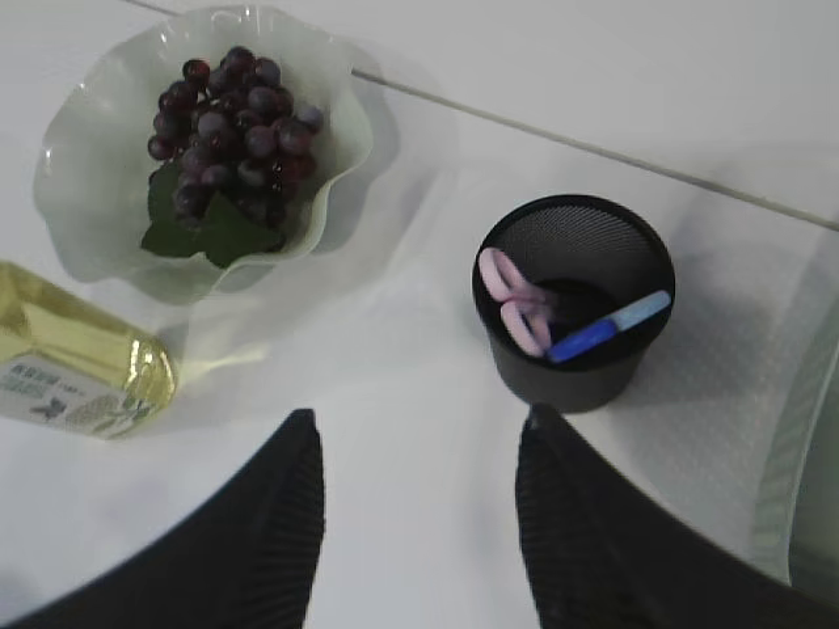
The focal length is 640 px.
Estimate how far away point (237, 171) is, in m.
0.37
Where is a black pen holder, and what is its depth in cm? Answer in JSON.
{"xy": [576, 303], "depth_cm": 36.0}
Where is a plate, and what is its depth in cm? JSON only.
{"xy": [80, 171], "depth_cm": 43.1}
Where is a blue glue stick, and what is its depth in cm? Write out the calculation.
Pixel: (607, 325)
Opposite edges: (549, 359), (668, 295)
Size in pixels = √((668 − 549)² + (359 − 295)²) = 135 px
Real size ≈ 5.3 cm
Distance from the camera = focal length × real size ÷ size in pixels = 640 × 5.3 ÷ 135 = 25.1 cm
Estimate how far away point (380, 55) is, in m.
0.47
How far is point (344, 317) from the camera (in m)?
0.40
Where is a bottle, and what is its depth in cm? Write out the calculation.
Pixel: (80, 372)
Opposite edges: (64, 428), (92, 306)
Size in pixels = √((92 − 64)² + (428 − 306)²) = 125 px
Real size ≈ 6.6 cm
Distance from the camera = focal length × real size ÷ size in pixels = 640 × 6.6 ÷ 125 = 33.8 cm
